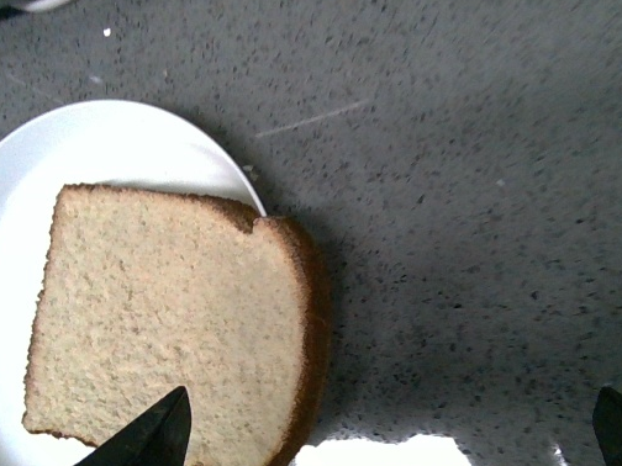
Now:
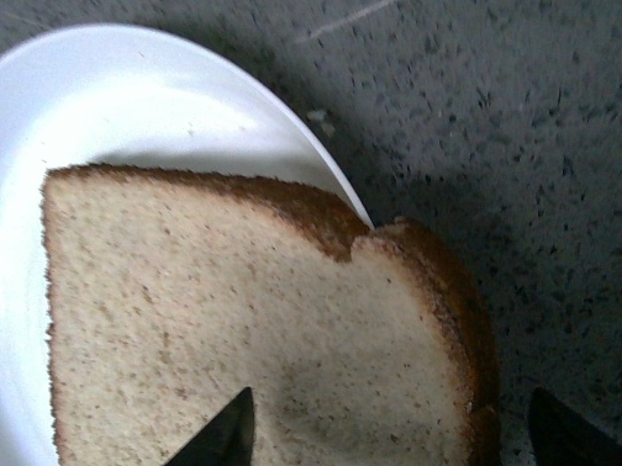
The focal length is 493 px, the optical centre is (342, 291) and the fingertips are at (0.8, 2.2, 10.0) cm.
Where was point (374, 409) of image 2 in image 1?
[257, 320]
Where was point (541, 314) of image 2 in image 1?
[369, 291]
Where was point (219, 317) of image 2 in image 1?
[170, 275]
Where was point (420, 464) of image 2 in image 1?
[279, 348]
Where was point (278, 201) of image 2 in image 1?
[216, 202]
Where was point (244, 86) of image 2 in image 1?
[205, 144]
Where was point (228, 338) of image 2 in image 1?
[174, 288]
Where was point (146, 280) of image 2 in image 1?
[123, 256]
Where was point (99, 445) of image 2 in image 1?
[62, 380]
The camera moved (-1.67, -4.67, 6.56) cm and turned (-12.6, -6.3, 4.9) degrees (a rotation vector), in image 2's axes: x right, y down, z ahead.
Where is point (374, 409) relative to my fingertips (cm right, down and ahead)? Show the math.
In image 1: (257, 320)
Lens distortion: small
Corrected for the turn = (257, 320) rotated by (12.6, 6.3, -4.9) degrees = (310, 216)
Shift in y = 216 - 409 = -193 px
Pixels from centre = 216 - 291 = -75 px
Depth = (focal length * move down - pixels from centre * move ahead) / shift = (493 * (-4.67) - (-75) * 6.56) / (-193) = (-2302.31 - (-492)) / (-193) = -1810.31 / (-193) = 9.4 cm
Right of the camera = (x - centre x) * depth / focal length = (374 - 342) * 9.4 / 493 = 0.6 cm
Down from the camera = (y - centre y) * depth / focal length = (409 - 291) * 9.4 / 493 = 2.2 cm
Offset = (right, down, depth) - fingertips = (0.6, 2.2, 9.4) - (0.8, 2.2, 10.0) = (-0.2, 0.0, -0.6) cm
Between the fingers? yes
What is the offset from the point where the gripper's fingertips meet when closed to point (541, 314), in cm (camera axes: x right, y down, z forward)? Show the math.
In image 1: (369, 291)
Lens distortion: small
Corrected for the turn = (369, 291) rotated by (12.6, 6.3, -4.9) degrees = (421, 175)
Shift in y = 175 - 314 = -139 px
Pixels from centre = 175 - 291 = -116 px
Depth = (focal length * move down - pixels from centre * move ahead) / shift = (493 * (-4.67) - (-116) * 6.56) / (-139) = (-2302.31 - (-760.96)) / (-139) = -1541.35 / (-139) = 11.1 cm
Right of the camera = (x - centre x) * depth / focal length = (541 - 342) * 11.1 / 493 = 4.5 cm
Down from the camera = (y - centre y) * depth / focal length = (314 - 291) * 11.1 / 493 = 0.5 cm
Offset = (right, down, depth) - fingertips = (4.5, 0.5, 11.1) - (0.8, 2.2, 10.0) = (3.7, -1.7, 1.1) cm
Between the fingers? no
